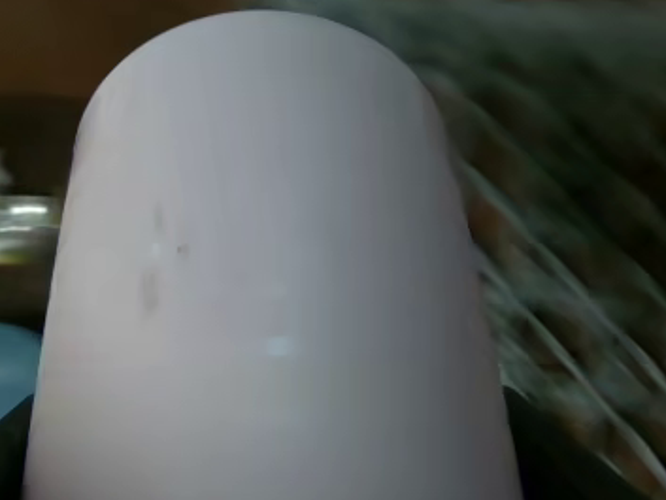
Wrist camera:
How far into the scene is the point at (536,199), counting from the camera? A rough figure will do. Tell me briefly.

The camera is 46 cm from the point at (536,199).

Estimate the true distance between the point at (195,438) and the point at (506,85). A rough figure will do. Tell me briefly.

I'd say 48 cm.

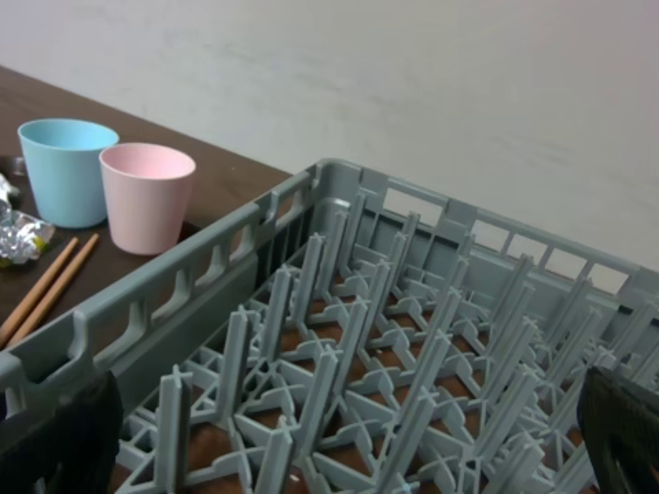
How far into the scene is the point at (294,85), counting from the camera? A rough figure will do. Tell me briefly.

The camera is 62 cm from the point at (294,85).

Estimate the true distance between the point at (483,306) and the point at (496,271). A rough figure will do. Tell me briefly.

I'd say 4 cm.

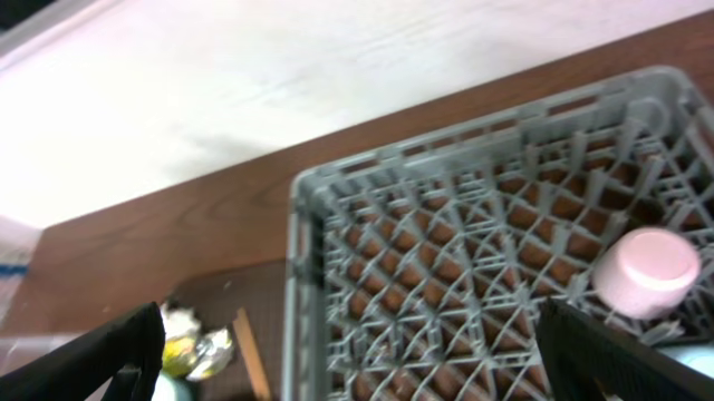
How far into the scene is the point at (324,26), counting from the camera? A rough figure will do. Tell me briefly.

The camera is 51 cm from the point at (324,26).

Estimate the true distance between the point at (324,26) and the point at (486,90). A rough figure will do. Tell me briefly.

I'd say 28 cm.

